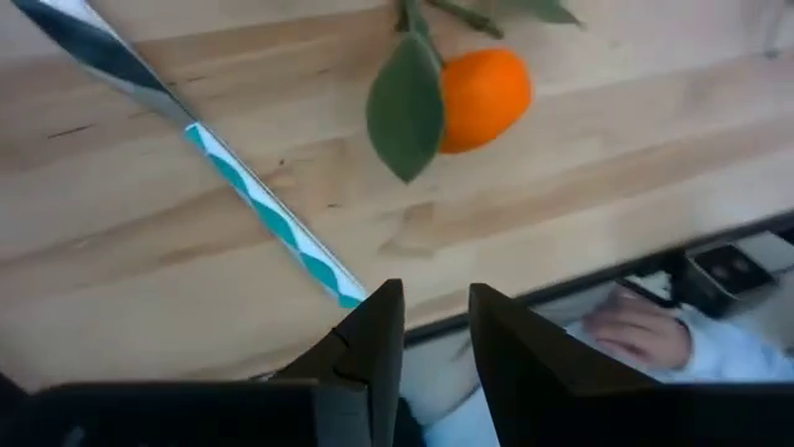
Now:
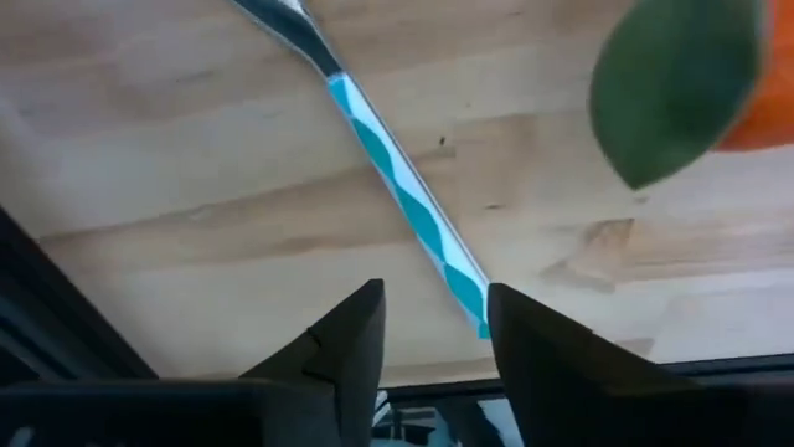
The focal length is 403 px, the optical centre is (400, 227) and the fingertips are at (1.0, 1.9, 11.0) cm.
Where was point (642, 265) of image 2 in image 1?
[447, 234]
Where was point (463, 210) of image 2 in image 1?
[309, 210]
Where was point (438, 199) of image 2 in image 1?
[287, 205]
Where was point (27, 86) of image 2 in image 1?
out of view
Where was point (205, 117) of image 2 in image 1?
[82, 162]
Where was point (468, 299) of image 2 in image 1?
[325, 278]
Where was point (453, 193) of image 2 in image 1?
[298, 199]
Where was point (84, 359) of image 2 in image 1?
out of view
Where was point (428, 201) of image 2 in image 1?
[279, 208]
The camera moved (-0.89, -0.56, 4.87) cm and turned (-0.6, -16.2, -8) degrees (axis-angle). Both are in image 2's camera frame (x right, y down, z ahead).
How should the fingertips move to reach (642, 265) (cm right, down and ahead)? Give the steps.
In image 1: (447, 234)
Lens distortion: small
Without the rotation = (447, 234) rotated by (0.6, 16.2, 8) degrees = (568, 246)
Disparity in x = 568 - 642 = -74 px
Pixels from centre = 568 - 400 = 168 px
Depth = (focal length × move right - pixels from centre × move ahead) / disparity = (403 × (-0.89) - 168 × 4.87) / (-74) = (-358.67 - 818.16) / (-74) = -1176.83 / (-74) = 15.9 cm
Right of the camera = (x - centre x) × depth / focal length = (642 - 400) × 15.9 / 403 = 9.5 cm
Down from the camera = (y - centre y) × depth / focal length = (265 - 227) × 15.9 / 403 = 1.5 cm
Offset = (right, down, depth) - fingertips = (9.5, 1.5, 15.9) - (1.0, 1.9, 11.0) = (8.5, -0.4, 4.9) cm
Between the fingers? no
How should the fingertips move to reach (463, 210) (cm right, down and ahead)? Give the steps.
In image 1: (309, 210)
Lens distortion: small
Without the rotation = (309, 210) rotated by (0.6, 16.2, 8) degrees = (428, 202)
Disparity in x = 428 - 463 = -35 px
Pixels from centre = 428 - 400 = 28 px
Depth = (focal length × move right - pixels from centre × move ahead) / disparity = (403 × (-0.89) - 28 × 4.87) / (-35) = (-358.67 - 136.36) / (-35) = -495.03 / (-35) = 14.1 cm
Right of the camera = (x - centre x) × depth / focal length = (463 - 400) × 14.1 / 403 = 2.2 cm
Down from the camera = (y - centre y) × depth / focal length = (210 - 227) × 14.1 / 403 = -0.6 cm
Offset = (right, down, depth) - fingertips = (2.2, -0.6, 14.1) - (1.0, 1.9, 11.0) = (1.2, -2.5, 3.1) cm
Between the fingers? no
